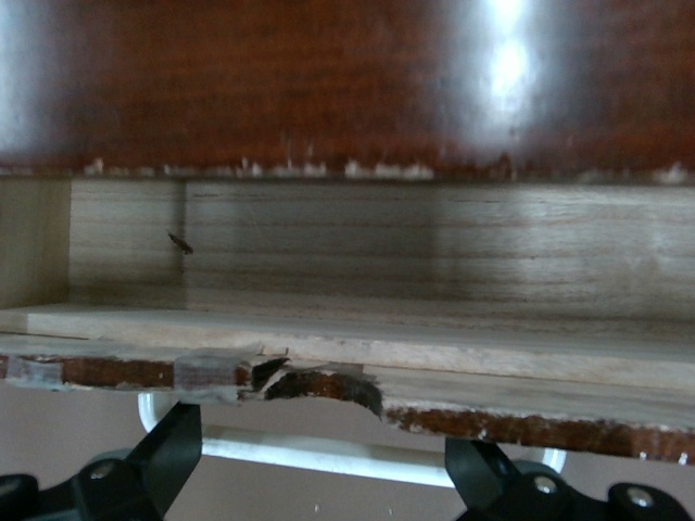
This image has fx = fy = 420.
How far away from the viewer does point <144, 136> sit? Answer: 110 millimetres
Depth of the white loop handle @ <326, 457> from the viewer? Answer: 179 millimetres
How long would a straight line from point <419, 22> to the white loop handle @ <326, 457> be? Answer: 164 millimetres
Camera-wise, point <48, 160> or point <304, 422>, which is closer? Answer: point <48, 160>
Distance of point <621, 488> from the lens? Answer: 96 millimetres
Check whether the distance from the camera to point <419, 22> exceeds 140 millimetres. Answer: no
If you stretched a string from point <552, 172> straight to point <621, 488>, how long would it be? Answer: 74 millimetres
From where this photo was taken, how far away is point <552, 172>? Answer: 94 millimetres
